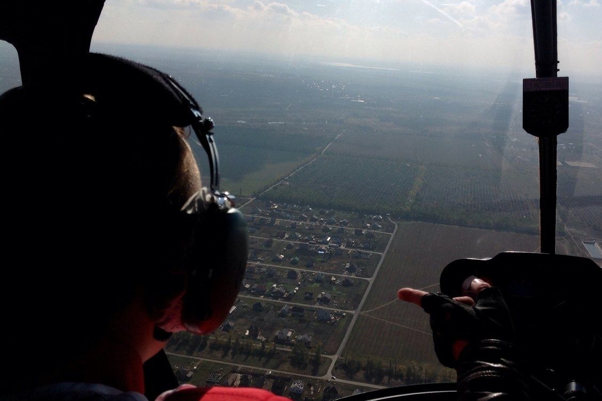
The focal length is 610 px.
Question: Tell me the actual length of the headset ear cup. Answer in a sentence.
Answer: At full length, the headset ear cup measures close to 10.7 cm.

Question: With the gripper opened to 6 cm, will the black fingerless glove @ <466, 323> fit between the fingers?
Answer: No

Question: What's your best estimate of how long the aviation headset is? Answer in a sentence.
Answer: In the real world, the longest dimension of the aviation headset is about 22.4 cm.

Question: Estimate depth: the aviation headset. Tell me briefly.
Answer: The aviation headset sits 49.9 cm from the camera.

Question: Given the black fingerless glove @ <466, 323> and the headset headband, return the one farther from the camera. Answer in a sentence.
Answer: Between the headset headband and the black fingerless glove @ <466, 323>, the one that lies farther from the camera is the black fingerless glove.

